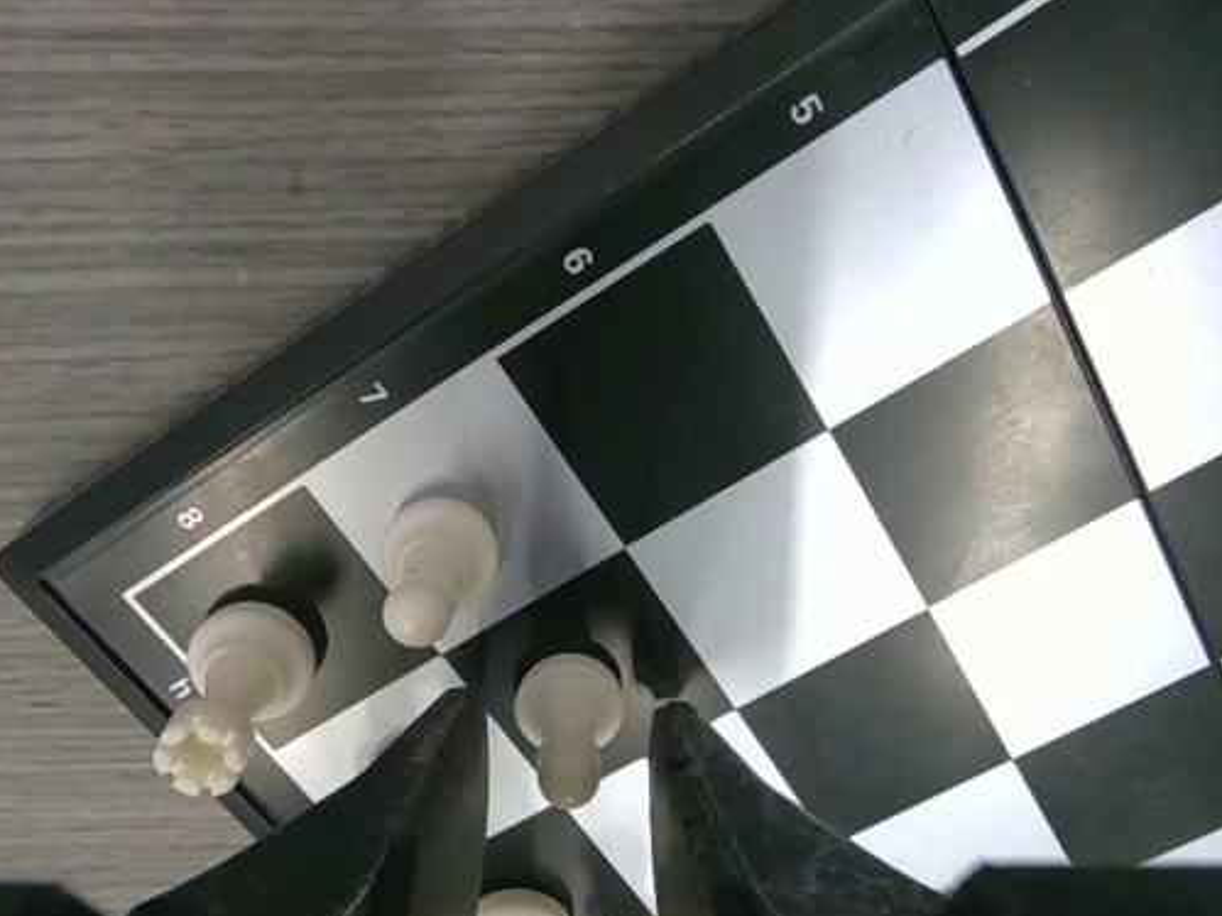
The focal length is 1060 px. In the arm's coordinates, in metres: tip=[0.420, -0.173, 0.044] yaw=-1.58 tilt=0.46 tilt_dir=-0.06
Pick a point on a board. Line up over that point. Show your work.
Board: at (1010, 385)
Going straight down, the gripper lands at: (562, 710)
Offset right in the picture ≈ 0.059 m
Offset up in the picture ≈ 0.046 m
Picture right, in the arm's axes = (cos(yaw), sin(yaw)) = (cos(-1.58), sin(-1.58)) = (-0.009, -1.000)
Picture up, in the arm's axes = (-sin(yaw), cos(yaw)) = (1.000, -0.009)
Move = offset right × picture right + offset up × picture up = 0.059 × (-0.009, -1.000) + 0.046 × (1.000, -0.009) = (0.045, -0.059) m
Target = tip + move = (0.420, -0.173) + (0.045, -0.059) = (0.465, -0.232) m
Length of the move = √(0.045² + (-0.059)²) = 0.074 m
Already lined up (within 0.02 m)? 0.074 ≥ 0.02, so no
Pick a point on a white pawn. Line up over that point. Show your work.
White pawn: at (439, 549)
Going straight down, the gripper lands at: (562, 710)
Offset right in the picture ≈ -0.016 m
Offset up in the picture ≈ 0.026 m
Picture right, in the arm's axes = (cos(yaw), sin(yaw)) = (cos(-1.58), sin(-1.58)) = (-0.009, -1.000)
Picture up, in the arm's axes = (-sin(yaw), cos(yaw)) = (1.000, -0.009)
Move = offset right × picture right + offset up × picture up = -0.016 × (-0.009, -1.000) + 0.026 × (1.000, -0.009) = (0.026, 0.016) m
Target = tip + move = (0.420, -0.173) + (0.026, 0.016) = (0.446, -0.157) m
Length of the move = √(0.026² + 0.016²) = 0.031 m
Already lined up (within 0.02 m)? 0.031 ≥ 0.02, so no
